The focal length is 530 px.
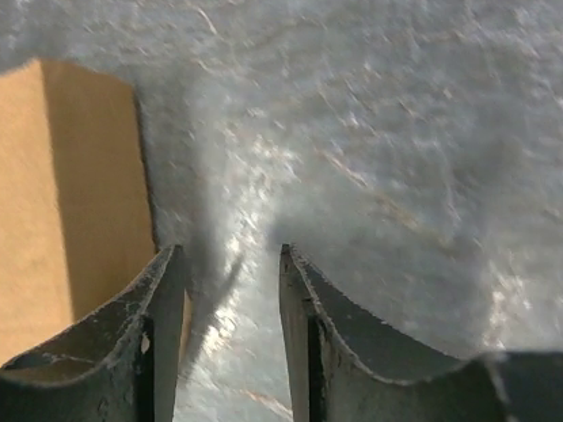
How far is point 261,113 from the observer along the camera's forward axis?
18.3cm

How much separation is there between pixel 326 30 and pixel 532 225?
3.46 inches

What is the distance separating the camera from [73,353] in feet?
0.250

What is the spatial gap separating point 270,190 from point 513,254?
0.078 metres

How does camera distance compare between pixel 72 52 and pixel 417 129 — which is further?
pixel 72 52

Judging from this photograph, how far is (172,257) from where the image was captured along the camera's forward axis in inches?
5.45

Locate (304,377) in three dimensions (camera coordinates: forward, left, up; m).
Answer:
(0.116, -0.005, -0.036)

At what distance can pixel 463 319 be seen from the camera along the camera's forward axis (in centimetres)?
16.8

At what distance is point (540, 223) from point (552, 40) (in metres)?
0.053

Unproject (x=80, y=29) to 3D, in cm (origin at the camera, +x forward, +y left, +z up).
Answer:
(20.3, 8.0, 7.2)

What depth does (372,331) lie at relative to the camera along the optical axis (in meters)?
0.089

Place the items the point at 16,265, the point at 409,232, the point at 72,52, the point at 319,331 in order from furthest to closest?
the point at 72,52, the point at 409,232, the point at 16,265, the point at 319,331

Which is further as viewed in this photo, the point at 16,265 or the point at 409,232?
the point at 409,232

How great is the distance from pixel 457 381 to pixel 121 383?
0.168ft

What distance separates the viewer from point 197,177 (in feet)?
0.628

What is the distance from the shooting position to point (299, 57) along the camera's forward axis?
0.586ft

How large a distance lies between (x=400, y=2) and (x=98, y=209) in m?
0.116

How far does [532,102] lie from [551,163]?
19 millimetres

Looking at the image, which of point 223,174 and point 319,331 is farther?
point 223,174

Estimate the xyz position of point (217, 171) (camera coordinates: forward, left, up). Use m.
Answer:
(0.189, 0.023, 0.014)

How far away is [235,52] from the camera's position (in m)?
0.185

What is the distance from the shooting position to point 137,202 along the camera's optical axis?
185 millimetres

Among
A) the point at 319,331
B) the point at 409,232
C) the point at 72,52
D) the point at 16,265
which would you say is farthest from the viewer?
the point at 72,52
